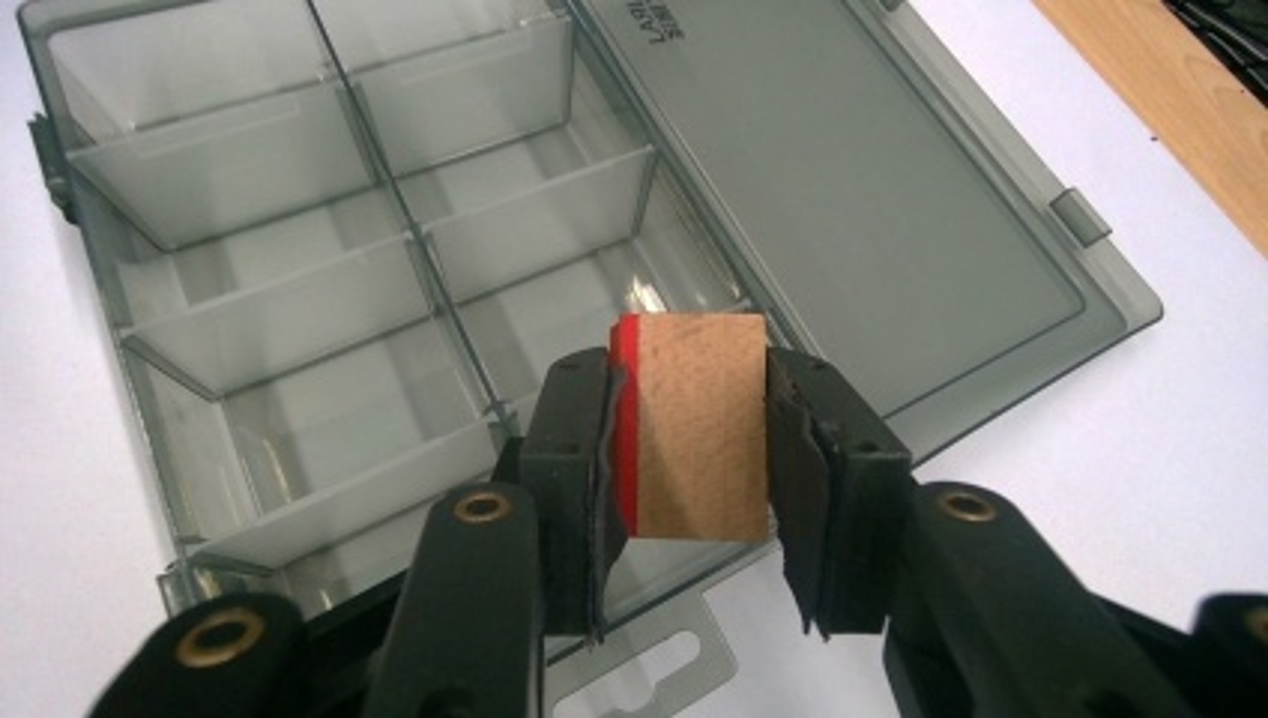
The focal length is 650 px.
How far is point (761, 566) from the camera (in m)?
0.173
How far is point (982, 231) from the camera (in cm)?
21.6
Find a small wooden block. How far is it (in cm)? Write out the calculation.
Pixel: (692, 354)
Edges: (687, 314), (691, 535)
Span in pixels = √((691 − 687)² + (535 − 314)²) = 221 px
Real span ≈ 2.9 cm
Depth = focal length × real span / span in pixels = 650 × 2.9 / 221 = 8.5 cm
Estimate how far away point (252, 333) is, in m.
0.151
